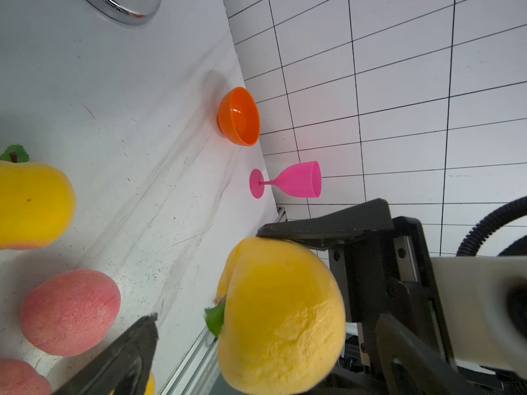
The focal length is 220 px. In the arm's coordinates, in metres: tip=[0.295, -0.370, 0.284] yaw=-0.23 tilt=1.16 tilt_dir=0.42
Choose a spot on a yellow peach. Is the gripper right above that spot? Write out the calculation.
Yellow peach: at (280, 315)
Spot straight below the gripper: (29, 270)
Offset right in the picture ≈ 0.002 m
Offset up in the picture ≈ 0.004 m
Picture right, in the arm's axes = (cos(yaw), sin(yaw)) = (cos(-0.23), sin(-0.23)) = (0.974, -0.228)
Picture up, in the arm's axes = (-sin(yaw), cos(yaw)) = (0.228, 0.974)
Move = offset right * picture right + offset up * picture up = 0.002 * (0.974, -0.228) + 0.004 * (0.228, 0.974) = (0.003, 0.003) m
Goal = tip + move = (0.295, -0.370) + (0.003, 0.003) = (0.298, -0.367) m
Distance to move = sqrt(0.003^2 + 0.003^2) = 0.004 m
Lined up (within 0.02 m)? 0.004 < 0.02, so yes
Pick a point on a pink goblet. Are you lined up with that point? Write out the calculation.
Pink goblet: at (297, 179)
Spot straight below the gripper: (29, 270)
Offset right in the picture ≈ 0.387 m
Offset up in the picture ≈ 0.139 m
Picture right, in the arm's axes = (cos(yaw), sin(yaw)) = (cos(-0.23), sin(-0.23)) = (0.974, -0.228)
Picture up, in the arm's axes = (-sin(yaw), cos(yaw)) = (0.228, 0.974)
Move = offset right * picture right + offset up * picture up = 0.387 * (0.974, -0.228) + 0.139 * (0.228, 0.974) = (0.409, 0.047) m
Goal = tip + move = (0.295, -0.370) + (0.409, 0.047) = (0.704, -0.323) m
Distance to move = sqrt(0.409^2 + 0.047^2) = 0.412 m
Lined up (within 0.02 m)? 0.412 >= 0.02, so no
